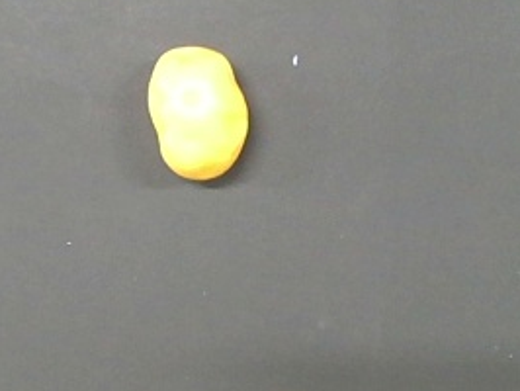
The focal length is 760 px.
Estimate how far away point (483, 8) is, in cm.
55.1
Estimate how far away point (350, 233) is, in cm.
57.6
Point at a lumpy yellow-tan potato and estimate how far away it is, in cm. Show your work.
Location: (200, 112)
Edge pixels: (198, 47), (198, 180)
Size in the image = 180 - 47 = 133 px
Physical size ≈ 9.3 cm
Depth = focal length × physical size / size in the image = 760 × 9.3 / 133 = 53.1 cm
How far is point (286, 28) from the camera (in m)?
0.557
